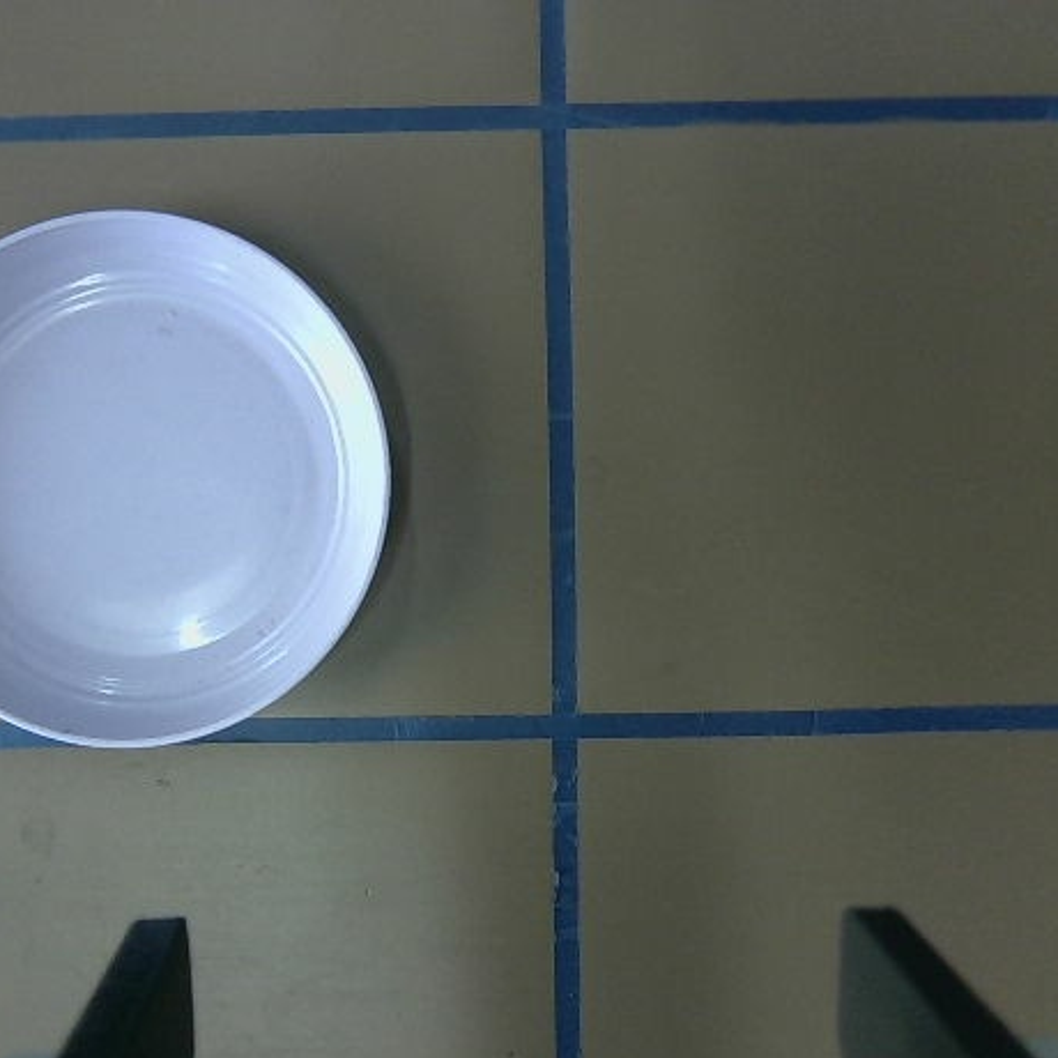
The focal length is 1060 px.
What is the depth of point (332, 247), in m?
0.416
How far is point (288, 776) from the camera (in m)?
0.417
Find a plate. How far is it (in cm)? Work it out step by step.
Location: (125, 449)
Edge pixels: (121, 212), (121, 744)
Size in pixels = 744 - 212 = 532 px
Real size ≈ 19.6 cm
Distance = focal length × real size / size in pixels = 1060 × 19.6 / 532 = 39.1 cm
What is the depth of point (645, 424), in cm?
41.4
